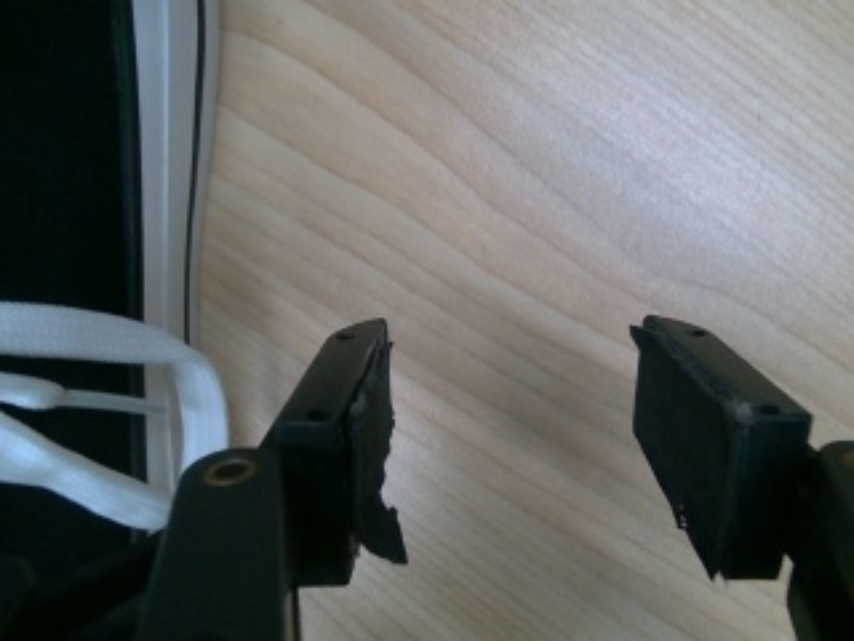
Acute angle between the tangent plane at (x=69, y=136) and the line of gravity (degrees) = 42
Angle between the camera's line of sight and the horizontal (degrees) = 85
